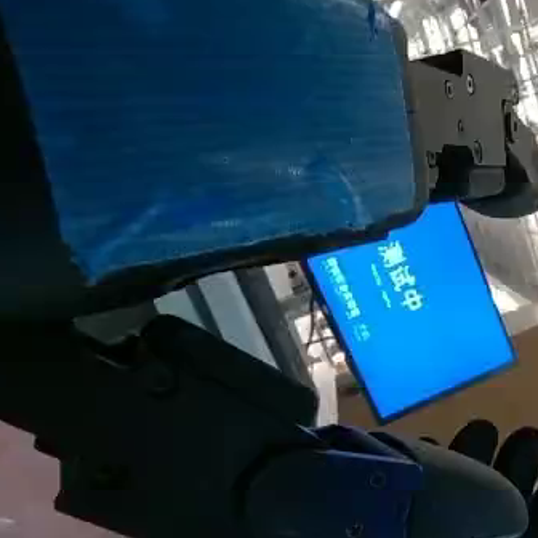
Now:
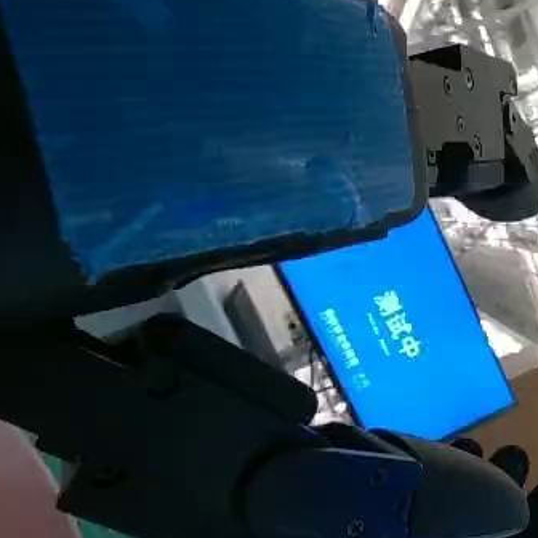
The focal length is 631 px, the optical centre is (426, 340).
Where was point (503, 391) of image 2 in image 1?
[504, 348]
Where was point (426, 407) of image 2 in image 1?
[427, 361]
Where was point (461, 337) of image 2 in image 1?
[465, 292]
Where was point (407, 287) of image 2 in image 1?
[412, 239]
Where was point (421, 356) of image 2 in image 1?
[423, 309]
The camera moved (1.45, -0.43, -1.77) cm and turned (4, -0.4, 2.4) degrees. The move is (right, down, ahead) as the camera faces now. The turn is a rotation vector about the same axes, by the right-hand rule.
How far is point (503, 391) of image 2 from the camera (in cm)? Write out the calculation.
Same point in image 1: (504, 348)
Lens distortion: small
Without the rotation = (504, 348) rotated by (-4, 0.4, -2.4) degrees = (510, 389)
Parallax in x = 510 - 503 = 7 px, too small to triangulate
Depth by eye: about 148.9 cm
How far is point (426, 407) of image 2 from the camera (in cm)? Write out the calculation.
Same point in image 1: (427, 361)
Lens distortion: small
Without the rotation = (427, 361) rotated by (-4, 0.4, -2.4) degrees = (433, 405)
Parallax in x = 433 - 426 = 7 px, too small to triangulate
Depth by eye: about 144.0 cm
